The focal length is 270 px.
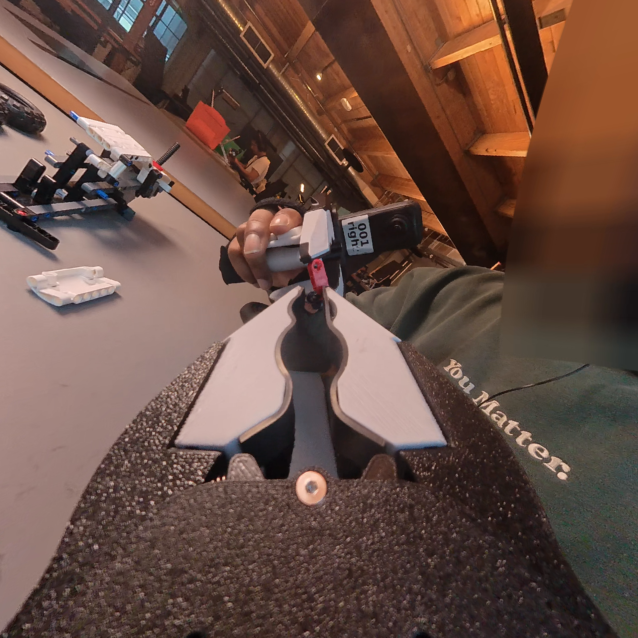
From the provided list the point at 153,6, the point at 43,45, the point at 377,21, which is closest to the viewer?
the point at 43,45

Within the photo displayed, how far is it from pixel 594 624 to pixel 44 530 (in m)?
0.17

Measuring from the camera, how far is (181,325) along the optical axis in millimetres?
267

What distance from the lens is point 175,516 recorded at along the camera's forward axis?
48 millimetres

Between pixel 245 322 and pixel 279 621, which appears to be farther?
pixel 245 322

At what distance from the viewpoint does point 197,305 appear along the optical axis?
1.035 ft

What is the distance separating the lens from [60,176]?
0.25m

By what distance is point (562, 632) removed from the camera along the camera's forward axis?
37mm

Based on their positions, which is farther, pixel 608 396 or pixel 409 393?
pixel 608 396

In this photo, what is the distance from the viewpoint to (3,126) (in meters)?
0.29

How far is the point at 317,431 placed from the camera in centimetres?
30.5

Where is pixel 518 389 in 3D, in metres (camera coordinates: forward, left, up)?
(0.245, -0.183, -0.065)

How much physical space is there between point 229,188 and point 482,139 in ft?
14.06

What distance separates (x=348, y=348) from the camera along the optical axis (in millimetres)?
95

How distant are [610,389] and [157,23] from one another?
6.46m

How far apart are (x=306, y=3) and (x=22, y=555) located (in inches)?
188.38

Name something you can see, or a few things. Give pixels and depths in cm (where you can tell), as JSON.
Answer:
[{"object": "black tyre", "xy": [20, 110], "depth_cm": 30.0}, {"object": "small black pin", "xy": [312, 304]}]

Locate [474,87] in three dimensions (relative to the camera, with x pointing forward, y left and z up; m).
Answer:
(3.297, -1.917, 2.851)
